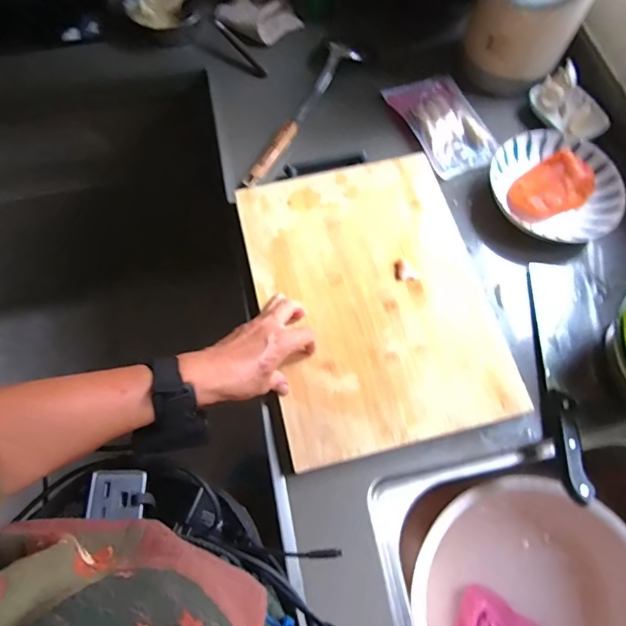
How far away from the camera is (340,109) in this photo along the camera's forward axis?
0.681 metres

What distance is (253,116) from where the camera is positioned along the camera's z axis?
704 mm

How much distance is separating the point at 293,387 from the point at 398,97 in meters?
0.481

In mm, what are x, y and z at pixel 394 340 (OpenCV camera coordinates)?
(98, 33, 526)

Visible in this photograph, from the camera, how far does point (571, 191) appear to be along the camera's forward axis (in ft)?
1.986

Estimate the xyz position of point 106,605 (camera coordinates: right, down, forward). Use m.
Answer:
(-0.095, 0.134, 0.199)

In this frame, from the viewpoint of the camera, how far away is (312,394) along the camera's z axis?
50.1 cm

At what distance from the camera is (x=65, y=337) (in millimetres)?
1474

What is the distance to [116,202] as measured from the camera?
1.274m

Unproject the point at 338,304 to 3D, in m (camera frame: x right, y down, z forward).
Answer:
(0.032, -0.010, 0.540)

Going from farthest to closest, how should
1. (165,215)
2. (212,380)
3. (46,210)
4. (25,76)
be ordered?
(165,215)
(46,210)
(25,76)
(212,380)

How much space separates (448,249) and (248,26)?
510 mm

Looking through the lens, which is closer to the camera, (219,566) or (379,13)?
(219,566)

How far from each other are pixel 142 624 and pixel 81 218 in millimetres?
1287

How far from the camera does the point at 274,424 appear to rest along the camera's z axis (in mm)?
514

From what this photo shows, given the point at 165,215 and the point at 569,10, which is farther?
the point at 165,215

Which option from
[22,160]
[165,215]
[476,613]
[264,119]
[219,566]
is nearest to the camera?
[219,566]

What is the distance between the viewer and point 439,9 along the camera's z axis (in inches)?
28.17

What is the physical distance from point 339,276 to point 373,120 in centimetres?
28.9

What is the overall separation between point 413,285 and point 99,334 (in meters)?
1.308

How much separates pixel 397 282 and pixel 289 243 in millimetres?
148

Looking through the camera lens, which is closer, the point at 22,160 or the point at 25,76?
the point at 25,76

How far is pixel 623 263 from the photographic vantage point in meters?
0.583
